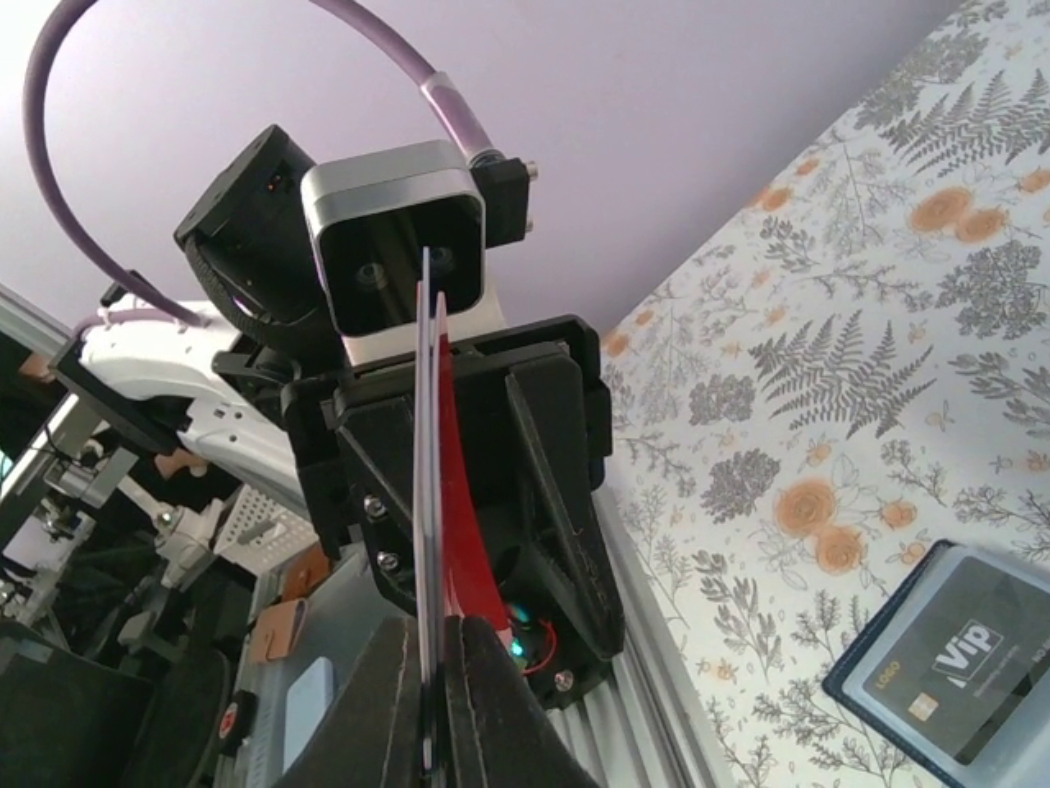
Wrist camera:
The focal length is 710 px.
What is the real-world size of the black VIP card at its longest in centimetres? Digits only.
8.5

